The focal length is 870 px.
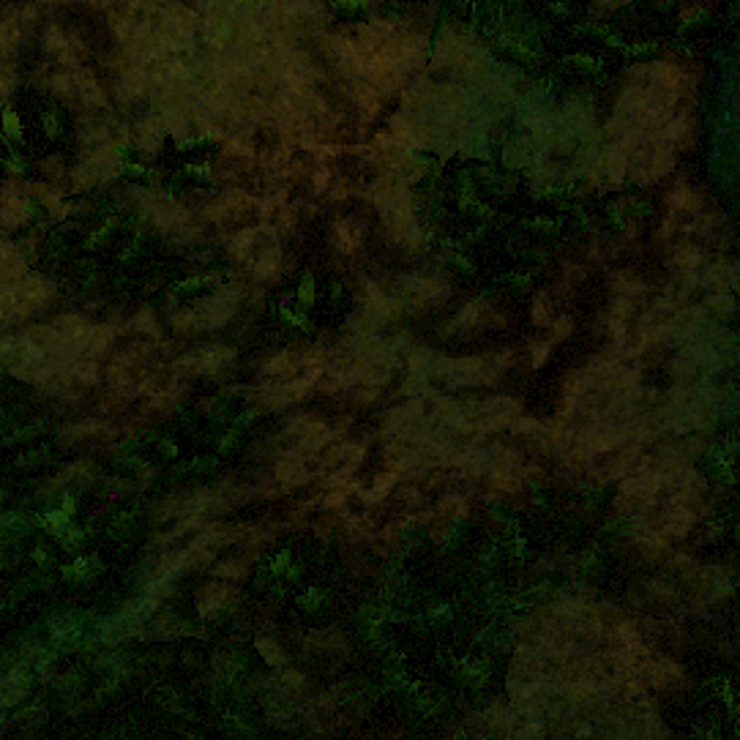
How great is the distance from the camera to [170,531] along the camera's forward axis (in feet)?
16.9

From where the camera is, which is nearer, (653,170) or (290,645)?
(290,645)

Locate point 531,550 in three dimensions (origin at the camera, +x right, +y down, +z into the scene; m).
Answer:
(0.87, 0.94, 4.65)

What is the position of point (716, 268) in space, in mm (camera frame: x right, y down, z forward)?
(2392, -702, 5757)

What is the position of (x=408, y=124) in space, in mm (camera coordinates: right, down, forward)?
(317, -1928, 6694)

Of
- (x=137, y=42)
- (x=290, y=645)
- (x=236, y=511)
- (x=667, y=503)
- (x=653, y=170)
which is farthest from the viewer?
(x=137, y=42)

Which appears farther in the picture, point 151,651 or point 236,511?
point 236,511

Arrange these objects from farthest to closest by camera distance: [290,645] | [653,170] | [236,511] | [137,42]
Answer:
1. [137,42]
2. [653,170]
3. [236,511]
4. [290,645]

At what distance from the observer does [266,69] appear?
22.1 ft

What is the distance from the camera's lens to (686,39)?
6.25 metres

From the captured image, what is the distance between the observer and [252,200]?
22.4ft

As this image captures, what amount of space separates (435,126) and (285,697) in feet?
14.1

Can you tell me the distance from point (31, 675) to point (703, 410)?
392 cm

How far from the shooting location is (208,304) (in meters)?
6.63

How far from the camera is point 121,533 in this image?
4.98 meters

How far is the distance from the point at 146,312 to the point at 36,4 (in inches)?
99.1

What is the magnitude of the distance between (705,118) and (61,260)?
4840 mm

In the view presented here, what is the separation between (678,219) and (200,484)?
3.70 m

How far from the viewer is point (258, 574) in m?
4.61

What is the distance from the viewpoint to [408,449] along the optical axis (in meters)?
5.45

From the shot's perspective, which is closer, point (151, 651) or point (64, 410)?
point (151, 651)

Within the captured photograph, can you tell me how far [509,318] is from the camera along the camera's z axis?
608 centimetres

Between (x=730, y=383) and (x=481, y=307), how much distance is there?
5.89ft
